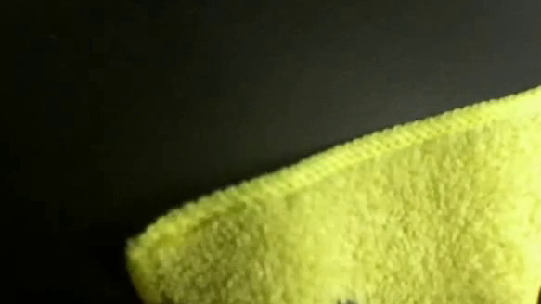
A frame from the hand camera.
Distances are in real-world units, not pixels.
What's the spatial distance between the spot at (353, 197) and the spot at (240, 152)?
My estimate is 2.9cm.
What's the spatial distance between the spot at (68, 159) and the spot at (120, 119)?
My estimate is 1.5cm.
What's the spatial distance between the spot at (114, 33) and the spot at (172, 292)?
My estimate is 5.9cm.
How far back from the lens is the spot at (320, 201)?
Somewhere near 16.0cm.
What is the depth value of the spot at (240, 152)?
The camera is 15.8cm from the spot at (240, 152).
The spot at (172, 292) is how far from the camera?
Close to 14.6cm.
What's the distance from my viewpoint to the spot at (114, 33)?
The depth is 15.1cm.
